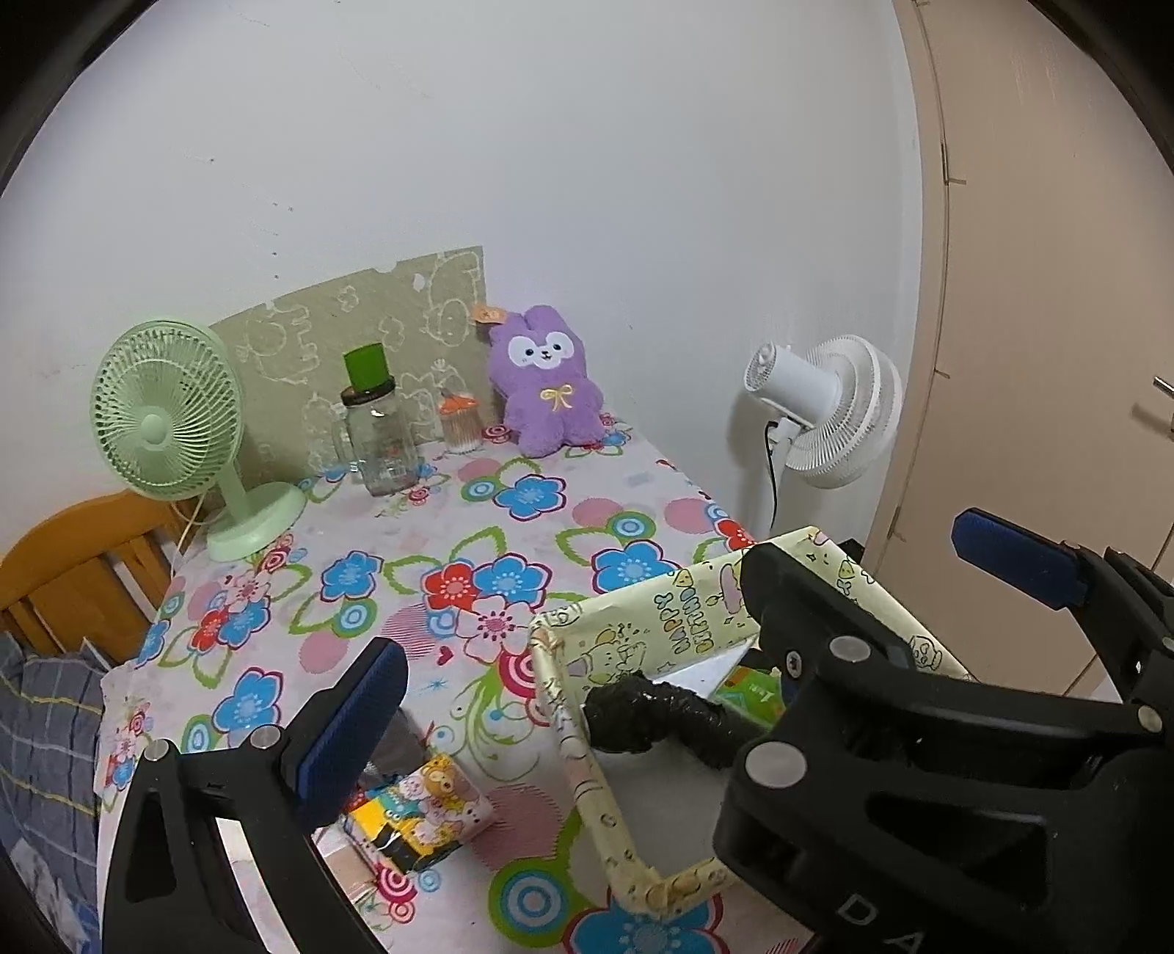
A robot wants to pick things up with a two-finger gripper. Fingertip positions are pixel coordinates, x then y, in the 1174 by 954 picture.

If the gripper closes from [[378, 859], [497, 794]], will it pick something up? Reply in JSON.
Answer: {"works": true}

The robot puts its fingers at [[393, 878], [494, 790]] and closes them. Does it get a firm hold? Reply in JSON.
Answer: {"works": true}

